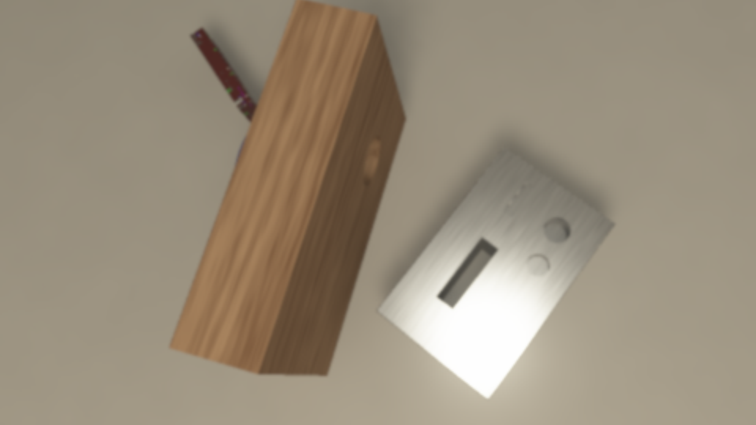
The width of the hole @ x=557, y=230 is 0.015 m.
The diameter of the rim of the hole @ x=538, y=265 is 0.013 m.
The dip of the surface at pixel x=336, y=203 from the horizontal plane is 90 deg.
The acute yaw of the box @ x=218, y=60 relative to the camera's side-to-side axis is 57 deg.
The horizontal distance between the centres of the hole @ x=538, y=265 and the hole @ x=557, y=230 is 0.023 m.
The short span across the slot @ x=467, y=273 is 0.012 m.
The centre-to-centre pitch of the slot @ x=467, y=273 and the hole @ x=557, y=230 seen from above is 0.056 m.
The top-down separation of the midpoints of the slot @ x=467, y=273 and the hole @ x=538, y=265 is 0.040 m.
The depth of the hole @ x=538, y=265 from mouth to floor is 0.007 m.
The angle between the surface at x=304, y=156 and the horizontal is 0 deg.
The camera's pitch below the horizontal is 73 deg.
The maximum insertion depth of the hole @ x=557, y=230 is 0.018 m.
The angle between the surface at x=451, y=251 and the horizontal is 0 deg.
